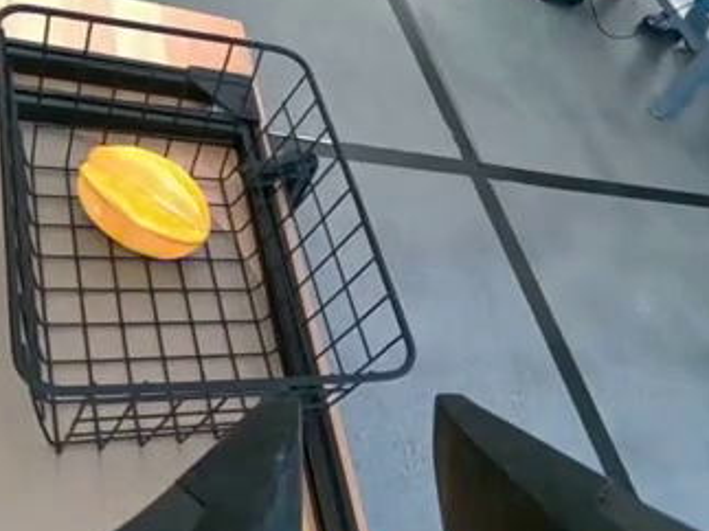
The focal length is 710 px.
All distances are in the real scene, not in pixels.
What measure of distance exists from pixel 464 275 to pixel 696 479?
2.547 ft

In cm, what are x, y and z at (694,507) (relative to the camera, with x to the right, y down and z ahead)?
(82.8, 59.5, 176.4)

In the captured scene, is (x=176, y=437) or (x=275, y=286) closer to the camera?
(x=176, y=437)

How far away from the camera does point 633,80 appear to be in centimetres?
323.3

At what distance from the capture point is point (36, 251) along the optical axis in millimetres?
489

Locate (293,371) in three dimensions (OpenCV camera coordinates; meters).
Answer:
(-0.046, 0.078, 0.516)

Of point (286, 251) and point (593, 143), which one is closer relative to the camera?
point (286, 251)

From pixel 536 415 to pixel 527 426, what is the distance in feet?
0.166

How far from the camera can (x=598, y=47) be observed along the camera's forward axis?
130.26 inches

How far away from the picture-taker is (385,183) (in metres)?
2.036

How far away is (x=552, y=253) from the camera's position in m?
2.163

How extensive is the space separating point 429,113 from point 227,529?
2.386 metres

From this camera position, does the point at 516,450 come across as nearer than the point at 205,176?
Yes

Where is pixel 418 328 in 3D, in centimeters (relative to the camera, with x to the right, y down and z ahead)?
(14.9, 15.3, 173.1)

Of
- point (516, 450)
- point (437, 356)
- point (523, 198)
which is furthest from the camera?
point (523, 198)

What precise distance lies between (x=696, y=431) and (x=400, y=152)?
1.124 metres

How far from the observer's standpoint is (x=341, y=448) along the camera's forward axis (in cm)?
48.7

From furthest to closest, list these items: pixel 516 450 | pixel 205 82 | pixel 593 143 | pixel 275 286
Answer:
1. pixel 593 143
2. pixel 205 82
3. pixel 275 286
4. pixel 516 450

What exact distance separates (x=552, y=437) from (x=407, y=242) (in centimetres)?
61.1

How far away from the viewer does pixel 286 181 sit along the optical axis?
620 millimetres

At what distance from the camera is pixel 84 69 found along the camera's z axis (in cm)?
60.0

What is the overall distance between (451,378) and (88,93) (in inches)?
48.76

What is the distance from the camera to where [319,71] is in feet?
7.386
